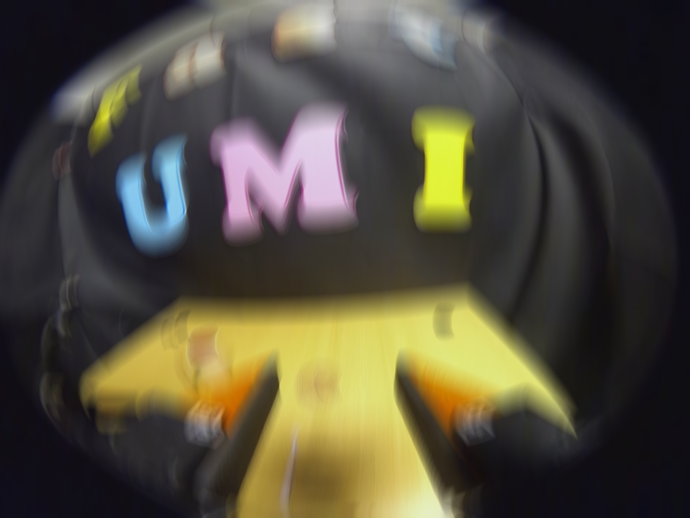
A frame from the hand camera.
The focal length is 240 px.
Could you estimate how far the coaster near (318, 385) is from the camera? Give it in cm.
It's 40.1 cm away.
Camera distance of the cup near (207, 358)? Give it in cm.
That's 38.5 cm.
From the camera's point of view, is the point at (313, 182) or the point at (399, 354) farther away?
The farther one is the point at (313, 182).
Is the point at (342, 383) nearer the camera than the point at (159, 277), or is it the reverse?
I'd say the point at (342, 383).
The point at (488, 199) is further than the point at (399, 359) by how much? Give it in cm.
That's about 11.2 cm.
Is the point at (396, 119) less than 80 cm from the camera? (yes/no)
yes
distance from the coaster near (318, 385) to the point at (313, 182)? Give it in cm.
That's roughly 52.9 cm.
